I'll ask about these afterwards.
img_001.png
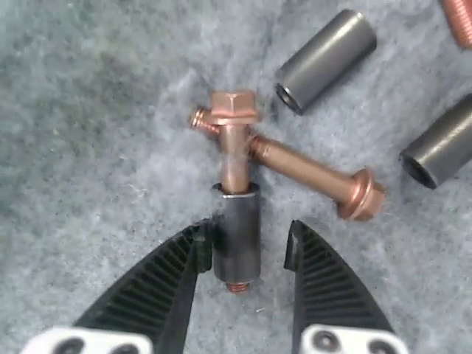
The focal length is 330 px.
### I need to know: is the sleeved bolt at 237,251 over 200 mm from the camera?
No.

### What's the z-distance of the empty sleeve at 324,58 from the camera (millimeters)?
116

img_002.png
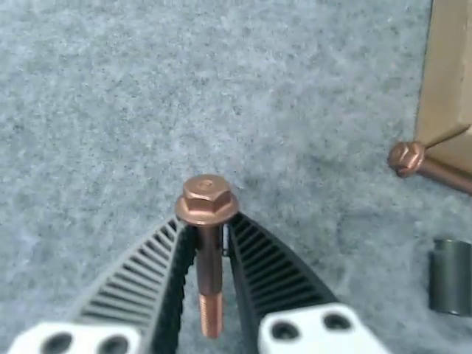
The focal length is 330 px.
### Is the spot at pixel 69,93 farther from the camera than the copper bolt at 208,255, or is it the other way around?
spot at pixel 69,93

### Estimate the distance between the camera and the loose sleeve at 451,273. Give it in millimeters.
156

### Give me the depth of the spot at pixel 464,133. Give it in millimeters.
150

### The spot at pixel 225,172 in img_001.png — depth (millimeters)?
122

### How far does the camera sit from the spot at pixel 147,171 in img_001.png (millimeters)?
128

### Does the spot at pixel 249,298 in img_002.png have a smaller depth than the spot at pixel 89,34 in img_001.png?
Yes.

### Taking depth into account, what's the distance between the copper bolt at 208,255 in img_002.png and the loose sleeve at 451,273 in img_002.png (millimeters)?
119

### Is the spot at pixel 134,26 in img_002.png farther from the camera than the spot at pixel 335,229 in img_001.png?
Yes.

